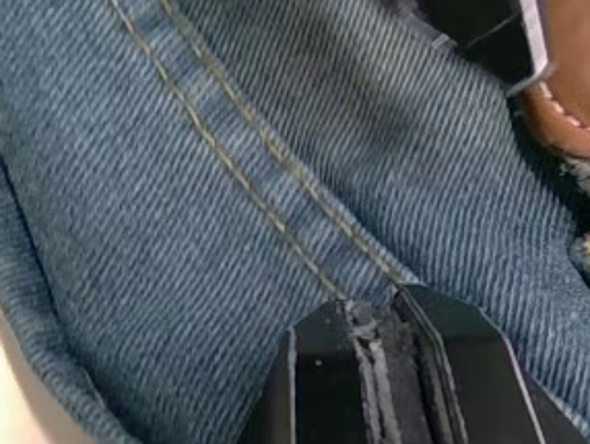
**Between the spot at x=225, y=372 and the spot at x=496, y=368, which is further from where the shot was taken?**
The spot at x=225, y=372.

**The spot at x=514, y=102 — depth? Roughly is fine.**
11 centimeters.

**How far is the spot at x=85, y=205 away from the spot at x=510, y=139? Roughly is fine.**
6 centimeters.

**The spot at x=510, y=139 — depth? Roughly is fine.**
11 centimeters.

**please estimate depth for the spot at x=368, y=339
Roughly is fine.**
8 centimeters.

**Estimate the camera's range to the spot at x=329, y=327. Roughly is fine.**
8 centimeters.

